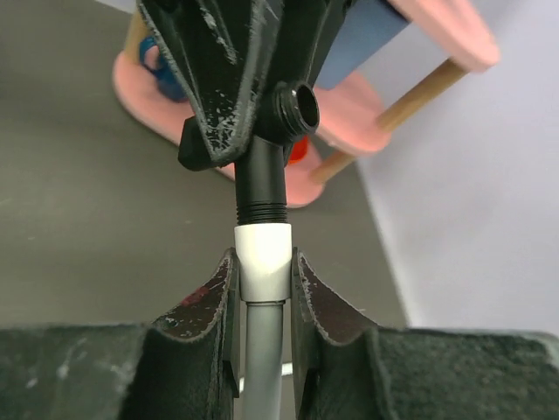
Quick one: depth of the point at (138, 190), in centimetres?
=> The camera is 46.8 cm from the point at (138, 190).
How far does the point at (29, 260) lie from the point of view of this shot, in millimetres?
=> I'd estimate 365 mm.
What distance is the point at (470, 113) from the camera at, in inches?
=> Around 24.6 in.
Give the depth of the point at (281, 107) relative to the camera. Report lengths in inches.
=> The camera is 4.9 in from the point at (281, 107).
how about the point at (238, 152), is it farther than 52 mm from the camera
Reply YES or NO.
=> YES
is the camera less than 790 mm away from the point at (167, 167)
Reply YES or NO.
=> YES
